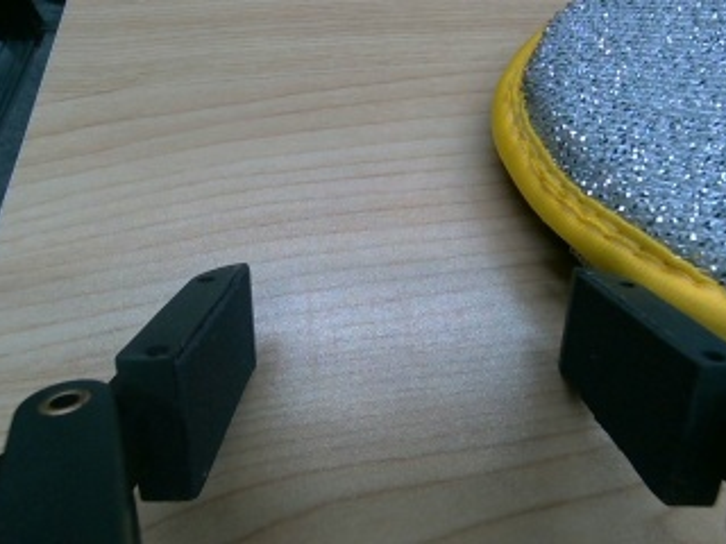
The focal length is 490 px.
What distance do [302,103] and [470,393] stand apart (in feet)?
0.32

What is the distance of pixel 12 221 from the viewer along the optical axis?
0.414ft

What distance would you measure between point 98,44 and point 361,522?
16.5cm

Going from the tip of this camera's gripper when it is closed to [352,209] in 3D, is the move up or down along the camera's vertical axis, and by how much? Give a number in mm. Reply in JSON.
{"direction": "up", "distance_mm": 24}

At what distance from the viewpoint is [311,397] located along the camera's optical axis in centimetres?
10.7

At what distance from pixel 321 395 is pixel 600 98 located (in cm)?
9.2

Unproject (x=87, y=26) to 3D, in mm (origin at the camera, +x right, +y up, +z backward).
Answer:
(-93, 83, -165)

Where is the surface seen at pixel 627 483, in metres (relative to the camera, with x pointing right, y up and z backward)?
(0.053, -0.043, -0.099)

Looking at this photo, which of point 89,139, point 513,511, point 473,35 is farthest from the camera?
point 473,35

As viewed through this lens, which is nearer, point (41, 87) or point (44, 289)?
point (44, 289)

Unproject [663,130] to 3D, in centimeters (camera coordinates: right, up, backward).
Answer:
(6.5, 3.1, -10.6)

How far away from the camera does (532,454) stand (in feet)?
0.33

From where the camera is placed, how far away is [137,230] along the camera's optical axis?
126 millimetres

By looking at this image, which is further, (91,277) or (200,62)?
(200,62)

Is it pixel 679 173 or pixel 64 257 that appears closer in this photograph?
pixel 679 173

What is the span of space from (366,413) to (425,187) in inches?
2.48

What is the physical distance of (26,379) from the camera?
107 mm

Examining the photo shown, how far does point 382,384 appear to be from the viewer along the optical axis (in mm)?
108

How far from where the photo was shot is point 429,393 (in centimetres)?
10.7

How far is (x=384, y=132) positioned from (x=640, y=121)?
2.60 inches

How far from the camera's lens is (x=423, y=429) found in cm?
10.4

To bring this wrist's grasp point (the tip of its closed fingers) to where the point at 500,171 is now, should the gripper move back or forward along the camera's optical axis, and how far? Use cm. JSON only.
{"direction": "forward", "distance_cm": 2.4}

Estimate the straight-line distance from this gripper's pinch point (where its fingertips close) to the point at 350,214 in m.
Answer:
0.03

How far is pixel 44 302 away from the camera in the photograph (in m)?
0.12

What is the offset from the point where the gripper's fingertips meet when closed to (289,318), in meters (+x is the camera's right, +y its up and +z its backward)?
(-0.027, -0.003, -0.002)

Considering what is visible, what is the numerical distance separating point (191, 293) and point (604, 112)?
0.10 meters

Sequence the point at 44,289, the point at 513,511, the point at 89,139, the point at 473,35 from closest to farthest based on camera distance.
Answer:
the point at 513,511 → the point at 44,289 → the point at 89,139 → the point at 473,35
